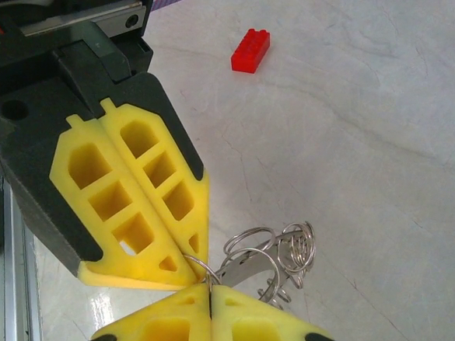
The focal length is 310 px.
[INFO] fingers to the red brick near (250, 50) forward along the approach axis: 36.4 centimetres
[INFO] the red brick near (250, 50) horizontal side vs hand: Right
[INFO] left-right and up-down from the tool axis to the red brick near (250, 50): 5.5 centimetres right / 5.8 centimetres up
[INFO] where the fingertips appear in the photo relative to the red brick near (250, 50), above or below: Below
